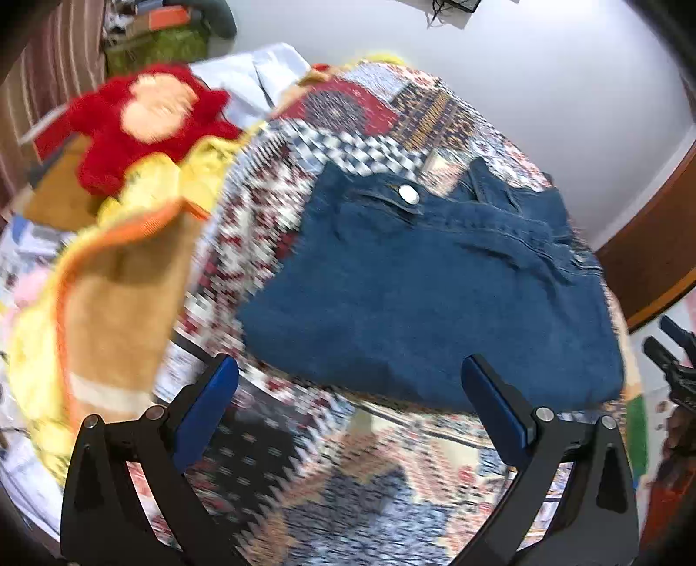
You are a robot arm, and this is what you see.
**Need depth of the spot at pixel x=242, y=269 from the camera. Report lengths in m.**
around 0.201 m

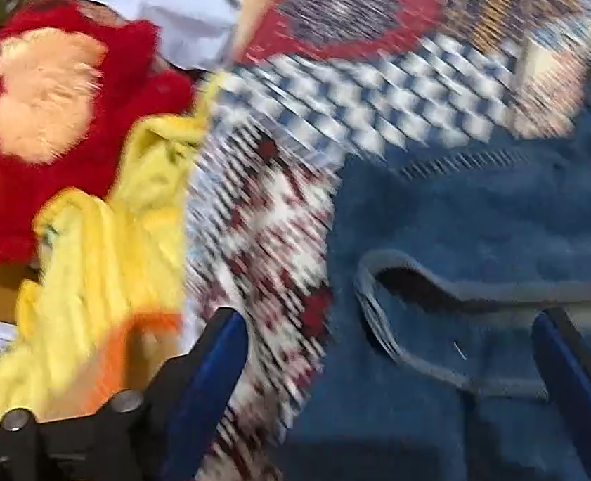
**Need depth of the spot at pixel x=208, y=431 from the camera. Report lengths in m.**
around 0.089 m

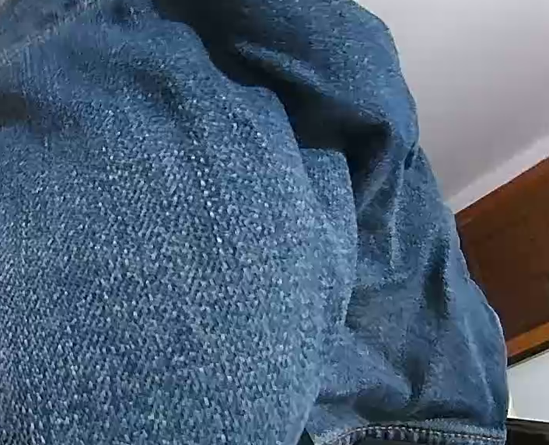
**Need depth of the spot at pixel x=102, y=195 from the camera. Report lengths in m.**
around 0.069 m

